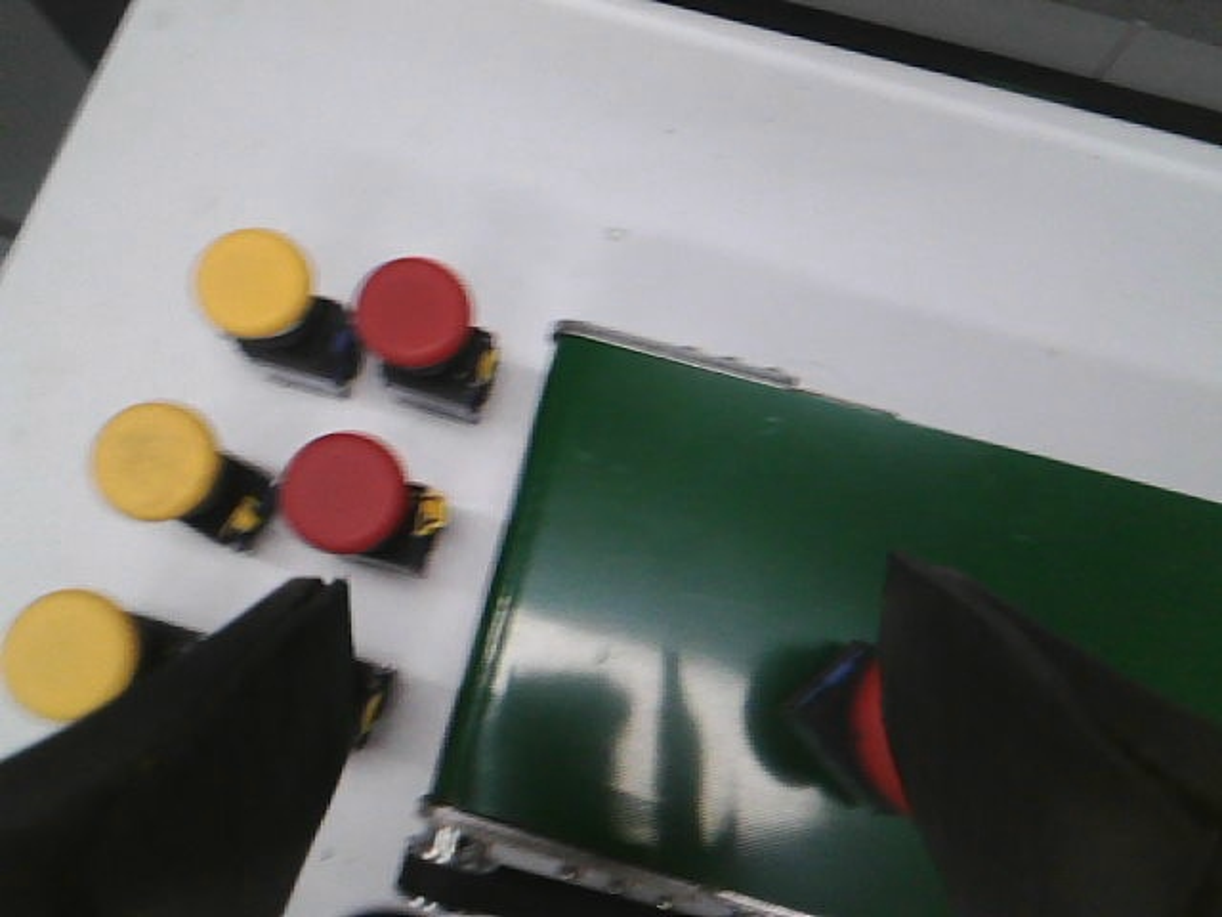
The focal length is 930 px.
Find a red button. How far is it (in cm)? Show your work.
Location: (346, 482)
Opposite edges: (301, 449), (388, 537)
Size in pixels = sqrt((388 - 301)^2 + (537 - 449)^2) = 124 px
True size: about 3.8 cm
Depth = focal length * true size / size in pixels = 930 * 3.8 / 124 = 28.5 cm
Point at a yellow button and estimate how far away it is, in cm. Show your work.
Location: (252, 276)
Opposite edges: (197, 283), (310, 283)
Size in pixels = 310 - 197 = 113 px
True size: about 3.5 cm
Depth = focal length * true size / size in pixels = 930 * 3.5 / 113 = 28.8 cm
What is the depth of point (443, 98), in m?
0.404
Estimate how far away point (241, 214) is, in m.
0.386
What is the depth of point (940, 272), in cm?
38.6
